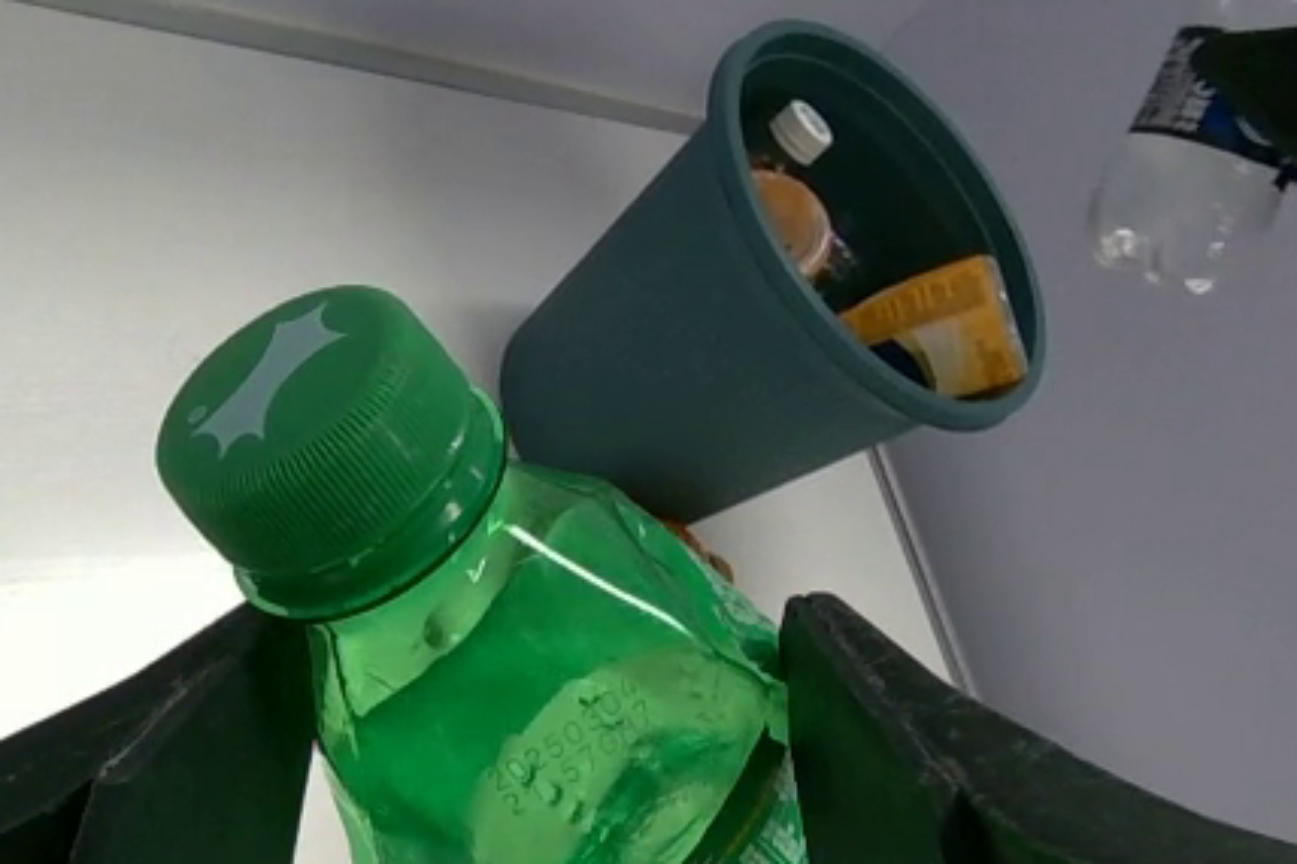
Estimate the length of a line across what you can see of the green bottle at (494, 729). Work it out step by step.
Real size: about 5.6 cm
Edge pixels: (338, 804), (748, 608)
Apparent size = sqrt((748 - 338)^2 + (804 - 608)^2) = 454 px
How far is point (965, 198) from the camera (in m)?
0.671
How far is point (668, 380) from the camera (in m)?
0.600
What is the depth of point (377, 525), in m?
0.117
